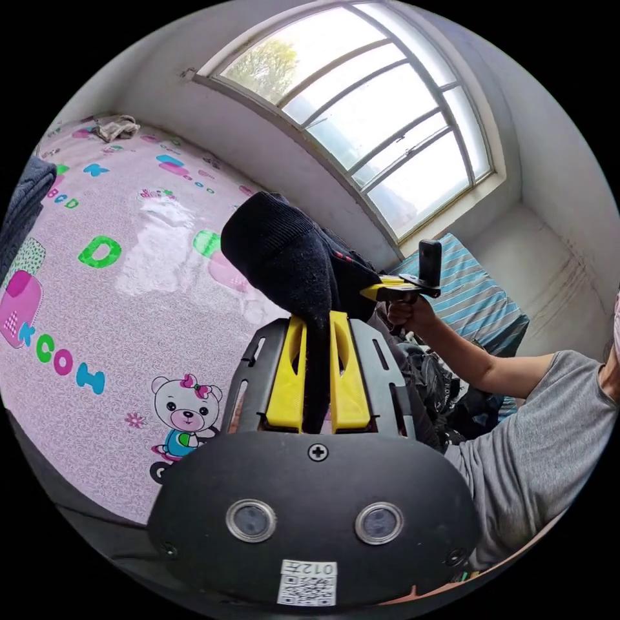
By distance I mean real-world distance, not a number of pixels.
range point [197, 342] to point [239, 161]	122.5 centimeters
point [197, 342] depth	26.9 centimeters
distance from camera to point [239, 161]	86.8 centimeters
